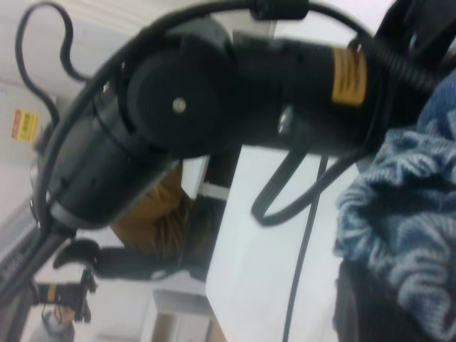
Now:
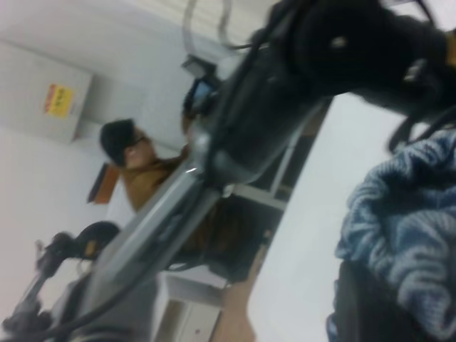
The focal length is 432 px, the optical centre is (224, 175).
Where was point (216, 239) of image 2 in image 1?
[191, 242]
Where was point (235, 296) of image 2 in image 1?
hidden
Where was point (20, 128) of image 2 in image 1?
out of view
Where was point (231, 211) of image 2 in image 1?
[203, 213]
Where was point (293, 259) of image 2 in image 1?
[236, 231]
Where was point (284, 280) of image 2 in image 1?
[230, 252]
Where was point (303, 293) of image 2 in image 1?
[243, 258]
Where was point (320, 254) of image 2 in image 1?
[254, 219]
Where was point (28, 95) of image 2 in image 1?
out of view
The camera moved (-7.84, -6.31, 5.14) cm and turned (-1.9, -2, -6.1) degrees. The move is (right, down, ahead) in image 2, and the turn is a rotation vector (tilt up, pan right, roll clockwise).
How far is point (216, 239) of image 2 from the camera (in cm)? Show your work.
Same point in image 1: (191, 242)
Lens distortion: small
Without the rotation = (191, 242) rotated by (1.9, 2, 6.1) degrees = (200, 224)
Disparity in x = 200 - 216 = -16 px
Pixels from centre = 200 - 224 = -24 px
Depth = (focal length × move right - pixels from centre × move ahead) / disparity = (432 × (-7.84) - (-24) × 5.14) / (-16) = (-3386.88 - (-123.36)) / (-16) = -3263.52 / (-16) = 204.0 cm
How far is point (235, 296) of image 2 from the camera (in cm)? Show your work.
Same point in image 1: hidden, so can't triangulate
Depth ≈ 329.9 cm
